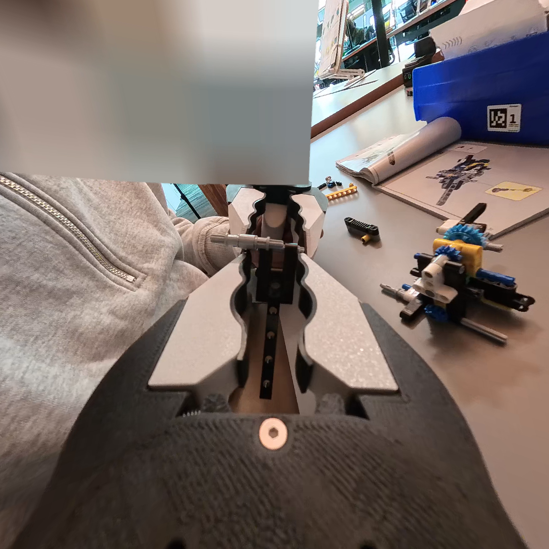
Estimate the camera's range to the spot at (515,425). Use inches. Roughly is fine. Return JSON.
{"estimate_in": 4}

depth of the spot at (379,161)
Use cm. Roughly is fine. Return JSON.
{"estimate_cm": 34}

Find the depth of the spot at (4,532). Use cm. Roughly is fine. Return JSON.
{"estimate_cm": 10}

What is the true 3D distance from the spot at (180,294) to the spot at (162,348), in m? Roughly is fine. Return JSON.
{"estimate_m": 0.20}

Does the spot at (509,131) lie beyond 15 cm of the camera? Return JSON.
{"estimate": true}

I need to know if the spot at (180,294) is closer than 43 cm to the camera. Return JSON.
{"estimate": true}

